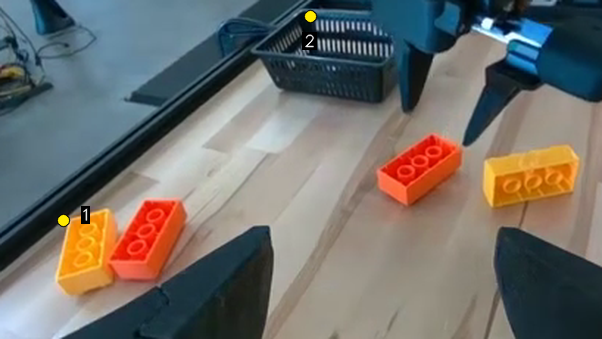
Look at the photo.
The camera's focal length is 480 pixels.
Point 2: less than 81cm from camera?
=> yes
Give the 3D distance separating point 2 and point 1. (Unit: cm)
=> ~34.2cm
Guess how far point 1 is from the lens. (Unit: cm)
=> ~43.5cm
